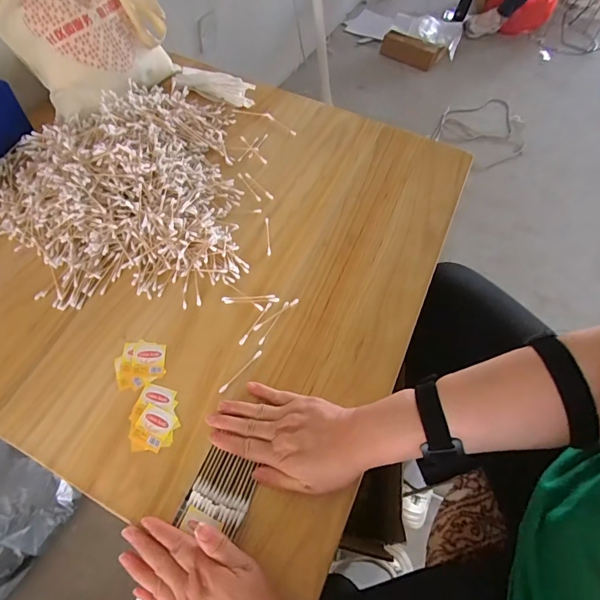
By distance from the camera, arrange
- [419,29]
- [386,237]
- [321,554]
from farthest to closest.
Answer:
[419,29]
[386,237]
[321,554]

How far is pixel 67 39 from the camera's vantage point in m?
0.595

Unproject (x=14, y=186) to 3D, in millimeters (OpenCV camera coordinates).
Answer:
(-443, -174, 571)

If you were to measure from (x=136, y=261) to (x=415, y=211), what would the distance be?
0.452m

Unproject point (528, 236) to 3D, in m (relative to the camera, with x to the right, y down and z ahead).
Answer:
(0.775, -0.216, 1.428)

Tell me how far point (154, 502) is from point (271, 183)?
0.496 metres

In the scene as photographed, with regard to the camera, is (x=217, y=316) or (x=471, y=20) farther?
(x=471, y=20)

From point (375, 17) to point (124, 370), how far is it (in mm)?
2252

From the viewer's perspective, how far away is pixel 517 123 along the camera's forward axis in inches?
69.12

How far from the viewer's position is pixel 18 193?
56.0cm

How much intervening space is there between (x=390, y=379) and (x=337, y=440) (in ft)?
0.452

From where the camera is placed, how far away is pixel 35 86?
0.641m

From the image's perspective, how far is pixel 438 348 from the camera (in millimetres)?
658

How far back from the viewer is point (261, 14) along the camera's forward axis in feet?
4.617

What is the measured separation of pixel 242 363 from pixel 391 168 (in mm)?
455

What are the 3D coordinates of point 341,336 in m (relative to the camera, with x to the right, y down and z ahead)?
(0.053, 0.050, 0.529)

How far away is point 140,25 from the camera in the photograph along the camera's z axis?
672 mm

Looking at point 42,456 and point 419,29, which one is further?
point 419,29

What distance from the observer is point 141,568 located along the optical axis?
35.9 centimetres

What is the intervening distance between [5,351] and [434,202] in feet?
2.201

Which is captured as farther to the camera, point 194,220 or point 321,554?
point 194,220

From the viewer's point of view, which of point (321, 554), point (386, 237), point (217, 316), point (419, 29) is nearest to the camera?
point (321, 554)

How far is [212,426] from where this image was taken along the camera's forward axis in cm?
43.3
